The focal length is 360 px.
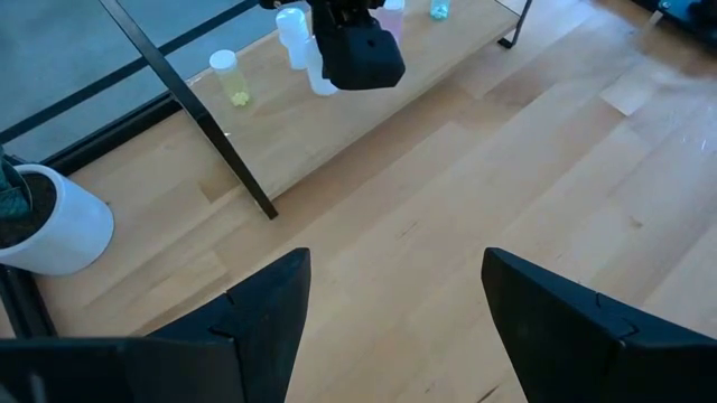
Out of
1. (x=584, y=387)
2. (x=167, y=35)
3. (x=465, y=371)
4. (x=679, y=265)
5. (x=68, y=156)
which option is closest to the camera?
(x=584, y=387)

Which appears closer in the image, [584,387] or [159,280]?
[584,387]

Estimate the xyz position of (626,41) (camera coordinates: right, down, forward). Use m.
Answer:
(0.372, -0.229, 0.504)

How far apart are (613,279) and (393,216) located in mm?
233

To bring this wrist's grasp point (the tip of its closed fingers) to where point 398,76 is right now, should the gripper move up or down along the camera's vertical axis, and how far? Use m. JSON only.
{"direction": "up", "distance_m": 0.125}

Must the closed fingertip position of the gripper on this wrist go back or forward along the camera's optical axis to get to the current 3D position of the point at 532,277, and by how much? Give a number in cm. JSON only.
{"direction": "back", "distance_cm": 2.7}

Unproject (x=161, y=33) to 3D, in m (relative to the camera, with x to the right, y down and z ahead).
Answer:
(-1.004, -0.863, 1.801)

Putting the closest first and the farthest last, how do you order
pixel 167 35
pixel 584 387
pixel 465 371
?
pixel 584 387, pixel 465 371, pixel 167 35

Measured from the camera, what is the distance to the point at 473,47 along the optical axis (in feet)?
1.454

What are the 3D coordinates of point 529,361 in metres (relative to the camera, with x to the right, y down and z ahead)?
(0.038, 0.035, 0.081)

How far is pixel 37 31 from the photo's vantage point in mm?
1870

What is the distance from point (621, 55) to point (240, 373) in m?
0.620

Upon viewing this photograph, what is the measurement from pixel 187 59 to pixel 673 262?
191.4cm

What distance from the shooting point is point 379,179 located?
16.67 inches

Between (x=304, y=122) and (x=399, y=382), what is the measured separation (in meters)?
0.284

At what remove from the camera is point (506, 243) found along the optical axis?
38.7 cm

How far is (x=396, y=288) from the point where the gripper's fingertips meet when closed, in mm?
270

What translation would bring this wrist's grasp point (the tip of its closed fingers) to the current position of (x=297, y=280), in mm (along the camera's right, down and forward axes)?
(-26, 0, -19)

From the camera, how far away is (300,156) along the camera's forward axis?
0.388 m

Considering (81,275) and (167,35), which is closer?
(81,275)

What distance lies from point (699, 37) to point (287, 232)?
1.989 ft

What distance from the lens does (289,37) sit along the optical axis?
0.396 metres

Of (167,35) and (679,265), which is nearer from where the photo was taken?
(679,265)

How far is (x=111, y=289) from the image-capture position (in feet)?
1.241

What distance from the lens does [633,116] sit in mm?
450

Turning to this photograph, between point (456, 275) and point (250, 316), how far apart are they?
334 mm

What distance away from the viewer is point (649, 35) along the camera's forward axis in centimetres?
50.8
